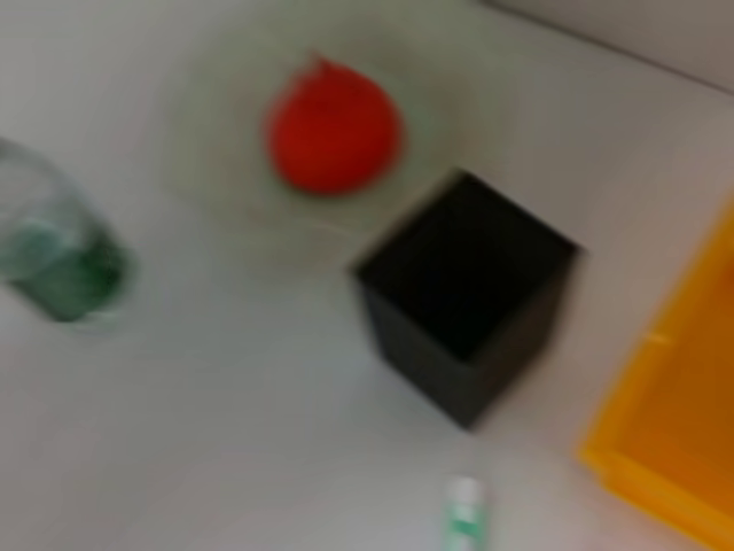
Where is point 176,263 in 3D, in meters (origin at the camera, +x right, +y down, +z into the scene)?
(-0.133, -0.009, 0.467)

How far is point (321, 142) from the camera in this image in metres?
0.435

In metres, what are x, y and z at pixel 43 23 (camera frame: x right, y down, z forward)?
(-0.300, -0.230, 0.634)

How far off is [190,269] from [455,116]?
0.691 ft

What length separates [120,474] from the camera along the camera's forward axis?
1.294ft

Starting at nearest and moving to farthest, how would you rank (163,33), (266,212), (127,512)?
1. (127,512)
2. (266,212)
3. (163,33)

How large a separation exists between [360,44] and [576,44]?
15.7 cm

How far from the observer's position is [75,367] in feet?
1.431

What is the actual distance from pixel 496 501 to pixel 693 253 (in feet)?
0.607

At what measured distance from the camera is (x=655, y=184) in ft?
1.425

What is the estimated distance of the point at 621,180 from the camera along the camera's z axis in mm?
440

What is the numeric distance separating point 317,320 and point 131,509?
14.6 centimetres

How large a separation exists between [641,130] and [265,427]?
304 millimetres

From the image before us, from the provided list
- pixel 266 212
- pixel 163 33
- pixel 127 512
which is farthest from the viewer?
pixel 163 33

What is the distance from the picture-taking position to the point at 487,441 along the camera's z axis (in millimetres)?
369

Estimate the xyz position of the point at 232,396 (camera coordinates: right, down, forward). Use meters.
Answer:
(-0.083, 0.070, 0.406)

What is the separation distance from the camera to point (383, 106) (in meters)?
0.444

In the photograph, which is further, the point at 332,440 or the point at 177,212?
the point at 177,212

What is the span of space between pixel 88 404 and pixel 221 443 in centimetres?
9.2

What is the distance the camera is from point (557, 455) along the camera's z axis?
1.181 feet

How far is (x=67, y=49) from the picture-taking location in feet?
1.997

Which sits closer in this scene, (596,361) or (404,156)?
(596,361)

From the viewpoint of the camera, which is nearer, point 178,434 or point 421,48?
point 178,434
